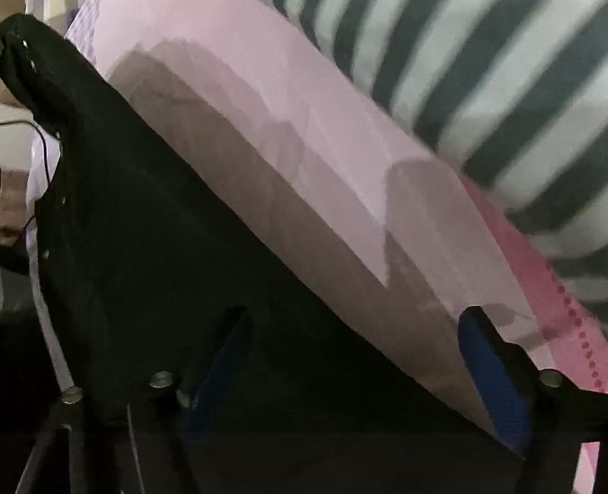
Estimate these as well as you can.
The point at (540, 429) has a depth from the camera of 5 cm.
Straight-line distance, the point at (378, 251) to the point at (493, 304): 5 cm.
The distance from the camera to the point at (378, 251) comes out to 12 cm.
